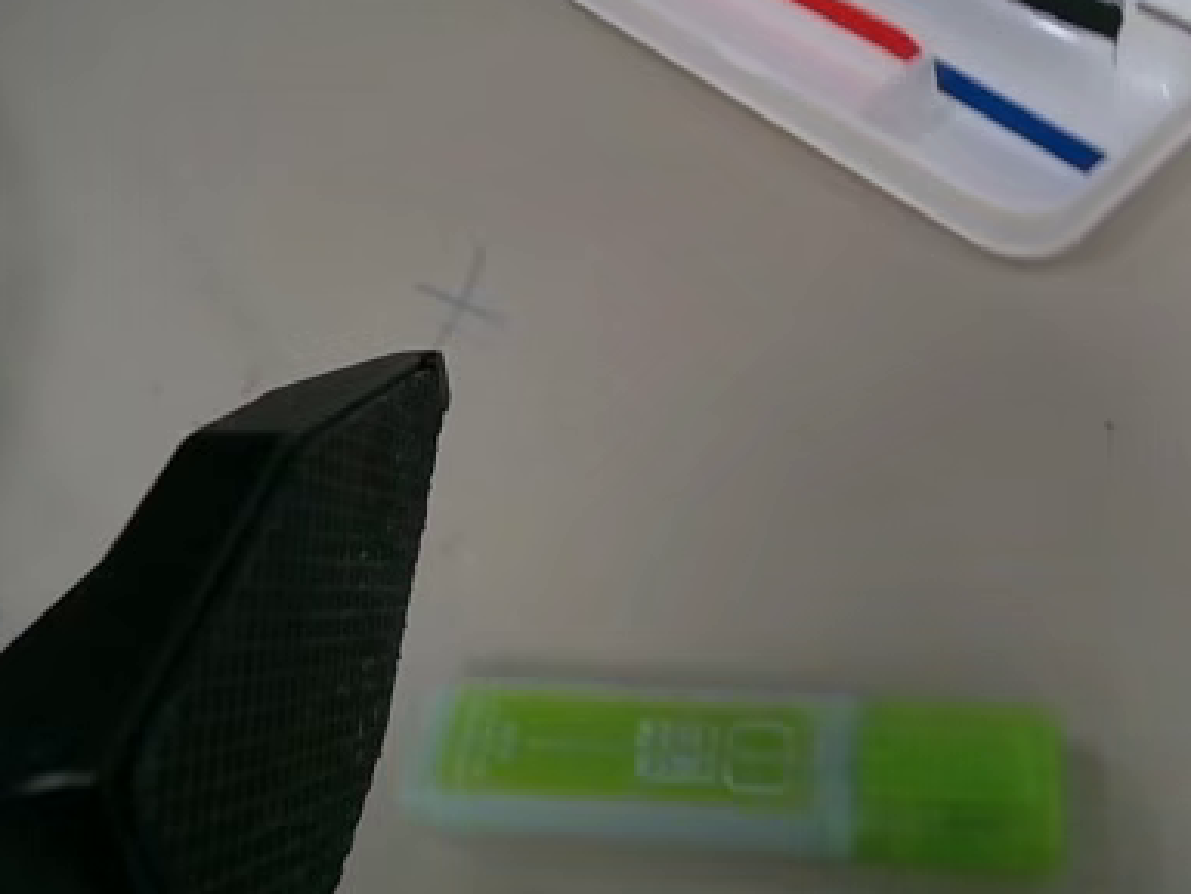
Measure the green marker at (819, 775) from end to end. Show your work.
Real size ≈ 10.5 cm
Edge pixels: (432, 743), (1058, 795)
Apparent size = √((1058 - 432)² + (795 - 743)²) = 628 px
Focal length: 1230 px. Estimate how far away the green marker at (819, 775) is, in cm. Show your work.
Depth = focal length · real size / apparent size = 1230 · 10.5 / 628 = 20.6 cm
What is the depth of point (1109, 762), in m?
0.198
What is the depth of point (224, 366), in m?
0.277
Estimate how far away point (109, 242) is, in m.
0.311
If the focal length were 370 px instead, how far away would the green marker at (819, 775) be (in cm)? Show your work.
Depth = focal length · real size / apparent size = 370 · 10.5 / 628 = 6.2 cm
